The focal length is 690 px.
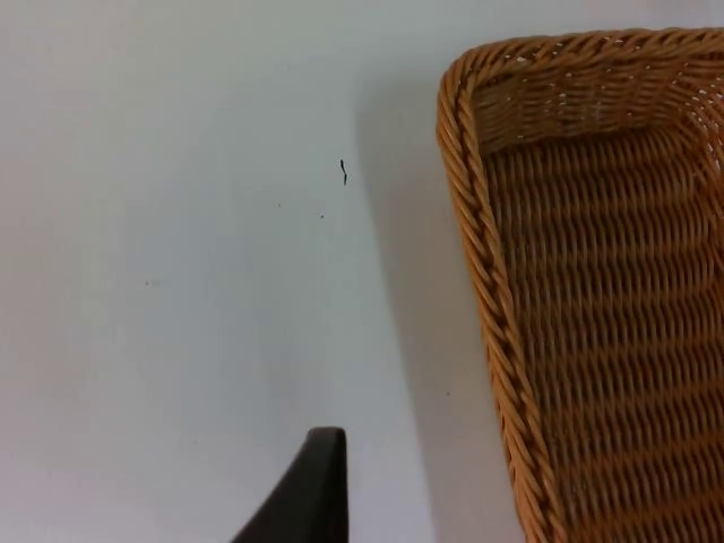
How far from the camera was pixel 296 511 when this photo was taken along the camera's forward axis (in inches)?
4.65

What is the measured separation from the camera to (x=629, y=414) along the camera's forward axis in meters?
0.338

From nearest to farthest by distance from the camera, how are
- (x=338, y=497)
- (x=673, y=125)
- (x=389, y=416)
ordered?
(x=338, y=497) < (x=389, y=416) < (x=673, y=125)

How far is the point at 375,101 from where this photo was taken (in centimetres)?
36.5

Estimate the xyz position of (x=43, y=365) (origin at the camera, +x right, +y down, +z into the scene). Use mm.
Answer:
(-141, 36, 305)

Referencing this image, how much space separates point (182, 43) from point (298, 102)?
0.210 feet

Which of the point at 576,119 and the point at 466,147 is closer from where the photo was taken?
the point at 466,147

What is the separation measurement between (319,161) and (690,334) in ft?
0.683

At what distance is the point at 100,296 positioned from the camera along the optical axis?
316 mm

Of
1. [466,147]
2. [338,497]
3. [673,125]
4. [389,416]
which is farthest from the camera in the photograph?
[673,125]

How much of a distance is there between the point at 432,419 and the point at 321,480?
213mm

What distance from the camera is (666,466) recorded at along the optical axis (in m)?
0.338

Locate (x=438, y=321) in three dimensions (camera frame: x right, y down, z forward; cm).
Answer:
(3.6, 1.9, 34.4)

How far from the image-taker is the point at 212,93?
34.9 centimetres

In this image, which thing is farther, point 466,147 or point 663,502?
point 663,502

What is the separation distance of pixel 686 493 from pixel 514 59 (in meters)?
0.220

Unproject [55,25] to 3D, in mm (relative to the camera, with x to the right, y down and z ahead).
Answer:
(-151, -126, 341)

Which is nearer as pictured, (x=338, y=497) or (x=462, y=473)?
(x=338, y=497)

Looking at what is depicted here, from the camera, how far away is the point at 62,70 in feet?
1.105

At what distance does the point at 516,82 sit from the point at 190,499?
9.29 inches

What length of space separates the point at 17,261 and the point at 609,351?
0.920 feet

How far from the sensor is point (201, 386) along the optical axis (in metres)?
0.316

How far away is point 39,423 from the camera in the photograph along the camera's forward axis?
11.81 inches
